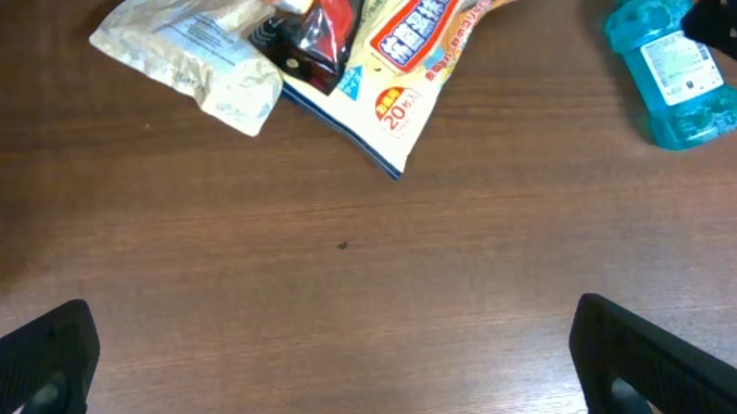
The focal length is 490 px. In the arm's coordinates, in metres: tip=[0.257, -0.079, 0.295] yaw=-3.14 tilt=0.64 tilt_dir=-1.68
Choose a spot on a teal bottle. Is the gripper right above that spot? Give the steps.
Teal bottle: pixel (696, 104)
Spot straight below the gripper: (305, 259)
Offset right in the image ≈ 0.324 m
Offset up in the image ≈ 0.129 m
Image right, in the arm's axes = (cos(yaw), sin(yaw)) = (cos(-3.14), sin(-3.14)) = (-1.000, -0.002)
Image up, in the arm's axes = (-sin(yaw), cos(yaw)) = (0.002, -1.000)
Move = offset right * image right + offset up * image up = 0.324 * (-1.000, -0.002) + 0.129 * (0.002, -1.000) = (-0.324, -0.130) m
Target = tip + move = (0.257, -0.079) + (-0.324, -0.130) = (-0.067, -0.209) m
Distance to move = sqrt((-0.324)^2 + (-0.130)^2) = 0.349 m
Lined up (within 0.02 m)? 0.349 >= 0.02, so no
